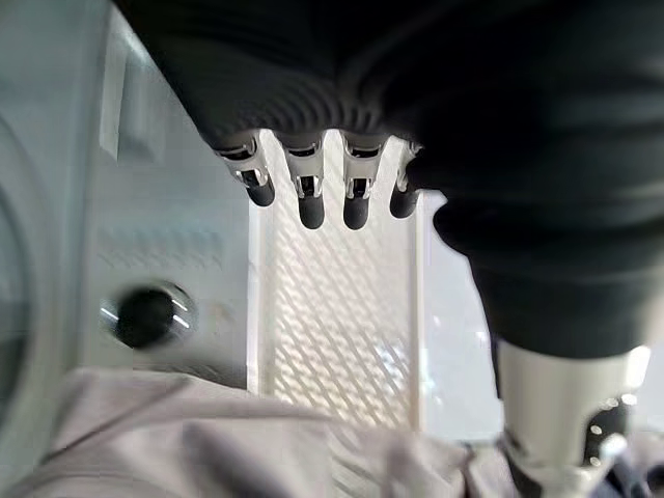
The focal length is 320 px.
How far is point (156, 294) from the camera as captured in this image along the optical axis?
24.0 cm

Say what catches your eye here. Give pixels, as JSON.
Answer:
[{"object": "control knob", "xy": [146, 316]}]

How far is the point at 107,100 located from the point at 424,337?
32.3cm

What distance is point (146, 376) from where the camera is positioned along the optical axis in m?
0.229

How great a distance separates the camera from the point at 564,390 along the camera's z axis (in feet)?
0.226

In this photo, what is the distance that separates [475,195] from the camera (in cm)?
6.1

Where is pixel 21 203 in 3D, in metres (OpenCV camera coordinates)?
(-0.233, -0.047, 0.236)

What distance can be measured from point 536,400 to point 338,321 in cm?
23.5

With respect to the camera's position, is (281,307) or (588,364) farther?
(281,307)

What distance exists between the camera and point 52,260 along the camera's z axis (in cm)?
23.8

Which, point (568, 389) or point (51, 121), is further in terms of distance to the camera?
point (51, 121)

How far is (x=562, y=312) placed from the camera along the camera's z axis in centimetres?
6.1

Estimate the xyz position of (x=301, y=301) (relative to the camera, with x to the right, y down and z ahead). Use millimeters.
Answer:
(-35, 31, 302)

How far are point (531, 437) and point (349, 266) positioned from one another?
0.757 feet

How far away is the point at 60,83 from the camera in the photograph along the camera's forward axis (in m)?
0.235

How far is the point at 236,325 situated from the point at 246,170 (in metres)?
0.149

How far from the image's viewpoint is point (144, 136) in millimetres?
239

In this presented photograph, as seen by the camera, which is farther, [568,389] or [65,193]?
[65,193]
